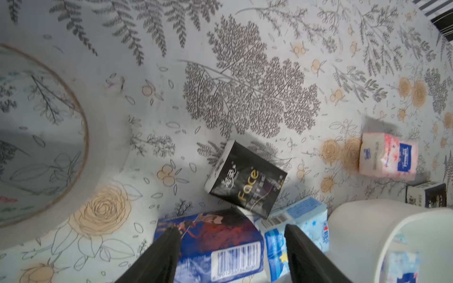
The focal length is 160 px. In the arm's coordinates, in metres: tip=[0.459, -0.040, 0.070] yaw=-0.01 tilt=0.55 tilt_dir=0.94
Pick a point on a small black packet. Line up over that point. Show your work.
Small black packet: pixel (246, 181)
Spot straight below the gripper: (208, 198)
Offset right in the image ~ 0.027 m
Offset up in the image ~ 0.018 m
Image right, in the arm's axes = (cos(yaw), sin(yaw)) = (cos(-0.01), sin(-0.01)) = (1.000, -0.010)
Image up, in the arm's axes = (-sin(yaw), cos(yaw)) = (0.010, 1.000)
Move = offset right * image right + offset up * image up = 0.027 * (1.000, -0.010) + 0.018 * (0.010, 1.000) = (0.027, 0.018) m
Target = tip + move = (0.459, -0.040) + (0.027, 0.018) = (0.486, -0.022) m
Distance to move = sqrt(0.027**2 + 0.018**2) = 0.032 m
Lined up before moving (within 0.02 m)? 0.032 >= 0.02, so no
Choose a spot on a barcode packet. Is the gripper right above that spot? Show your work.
Barcode packet: pixel (305, 214)
Spot straight below the gripper: (208, 198)
Offset right in the image ~ 0.091 m
Offset up in the image ~ -0.018 m
Image right, in the arm's axes = (cos(yaw), sin(yaw)) = (cos(-0.01), sin(-0.01)) = (1.000, -0.010)
Image up, in the arm's axes = (-sin(yaw), cos(yaw)) = (0.010, 1.000)
Move = offset right * image right + offset up * image up = 0.091 * (1.000, -0.010) + (-0.018) * (0.010, 1.000) = (0.091, -0.019) m
Target = tip + move = (0.459, -0.040) + (0.091, -0.019) = (0.550, -0.059) m
Distance to move = sqrt(0.091**2 + (-0.019)**2) = 0.093 m
Lined up (within 0.02 m)? 0.093 >= 0.02, so no
